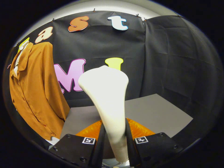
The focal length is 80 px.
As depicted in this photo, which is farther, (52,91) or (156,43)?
(156,43)

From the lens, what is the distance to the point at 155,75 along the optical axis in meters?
0.718

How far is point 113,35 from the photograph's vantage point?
58.7 centimetres

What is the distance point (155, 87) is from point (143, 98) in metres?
0.450

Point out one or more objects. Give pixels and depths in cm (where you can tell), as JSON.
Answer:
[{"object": "grey table", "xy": [162, 112], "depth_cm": 27.7}, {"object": "brown shirt", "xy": [36, 93]}, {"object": "white steamer", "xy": [106, 93]}]

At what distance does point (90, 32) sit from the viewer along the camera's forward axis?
522 mm

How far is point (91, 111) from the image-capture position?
0.331 metres

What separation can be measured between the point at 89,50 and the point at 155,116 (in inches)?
27.37

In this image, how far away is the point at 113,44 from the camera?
2.039 ft

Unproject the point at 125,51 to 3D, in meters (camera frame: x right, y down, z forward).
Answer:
(0.130, -0.369, 0.682)

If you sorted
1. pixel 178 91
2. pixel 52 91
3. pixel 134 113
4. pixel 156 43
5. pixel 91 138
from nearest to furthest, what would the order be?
pixel 91 138 → pixel 52 91 → pixel 134 113 → pixel 178 91 → pixel 156 43

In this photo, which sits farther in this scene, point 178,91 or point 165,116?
point 178,91

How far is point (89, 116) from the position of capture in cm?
29.5

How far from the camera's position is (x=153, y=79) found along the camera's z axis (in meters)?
0.749

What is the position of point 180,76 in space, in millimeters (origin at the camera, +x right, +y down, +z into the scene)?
(614, -92, 478)

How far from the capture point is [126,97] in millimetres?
863

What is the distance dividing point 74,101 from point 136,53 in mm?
850

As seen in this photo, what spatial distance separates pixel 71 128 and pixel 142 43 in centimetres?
100.2
